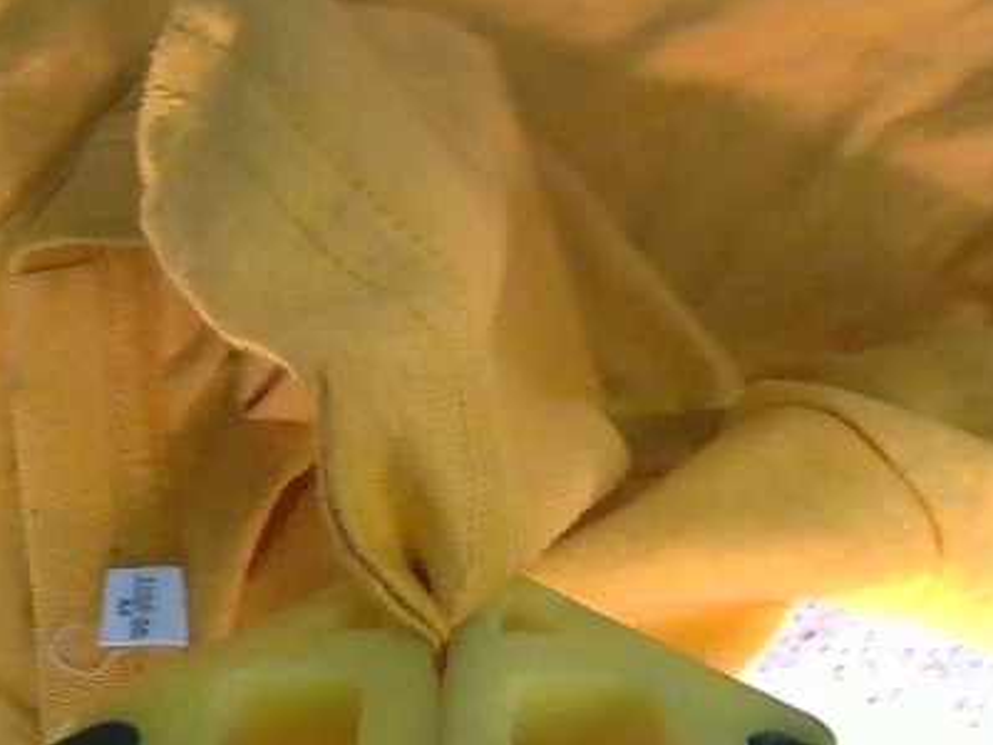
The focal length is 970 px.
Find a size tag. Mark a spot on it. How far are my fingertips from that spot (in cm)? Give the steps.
Where the fingertips would meet: pixel (440, 624), depth ≈ 9.3 cm
Size tag: pixel (142, 599), depth ≈ 17.4 cm
Forward = object depth - fingertip depth = 17.4 - 9.3 = 8.1 cm
Right of the fingertips ≈ -5.3 cm
Down from the fingertips ≈ 2.5 cm
Total distance = √(forward² + right² + down²) = √(8.1² + (-5.3)² + 2.5²) = 10.0 cm
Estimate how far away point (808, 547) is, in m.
0.159
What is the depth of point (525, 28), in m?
0.210
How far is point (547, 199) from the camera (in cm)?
21.4
